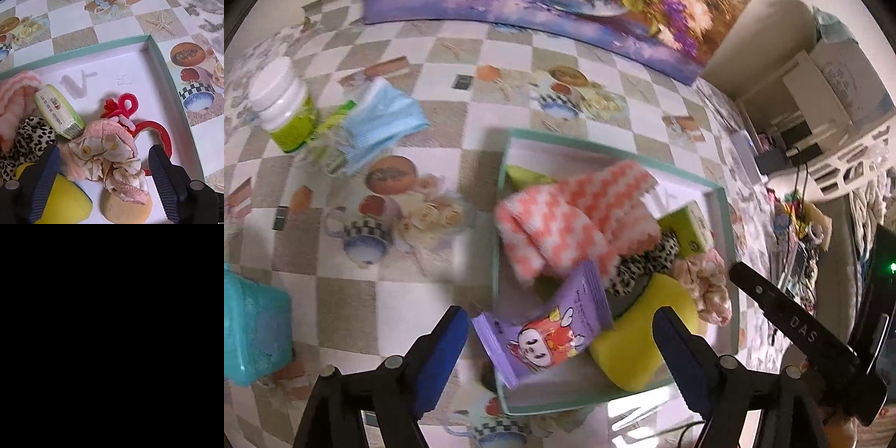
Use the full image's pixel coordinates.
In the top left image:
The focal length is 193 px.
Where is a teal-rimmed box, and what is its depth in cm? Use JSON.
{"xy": [174, 92], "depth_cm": 20.2}
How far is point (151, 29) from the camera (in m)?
0.266
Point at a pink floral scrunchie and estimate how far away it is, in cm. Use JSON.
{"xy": [108, 152], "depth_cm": 16.0}
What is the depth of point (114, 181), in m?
0.160
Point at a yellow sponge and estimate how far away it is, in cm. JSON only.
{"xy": [55, 211], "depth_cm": 14.3}
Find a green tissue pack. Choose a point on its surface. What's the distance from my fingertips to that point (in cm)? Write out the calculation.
Where the fingertips would meet: pixel (103, 150), depth ≈ 12.9 cm
Green tissue pack: pixel (58, 111), depth ≈ 16.3 cm
Forward = object depth - fingertip depth = 16.3 - 12.9 = 3.4 cm
Right of the fingertips ≈ -3.9 cm
Down from the fingertips ≈ -2.4 cm
Distance = sqrt(forward^2 + right^2 + down^2) = sqrt(3.4^2 + (-3.9)^2 + (-2.4)^2) = 5.7 cm
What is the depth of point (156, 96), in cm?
22.5
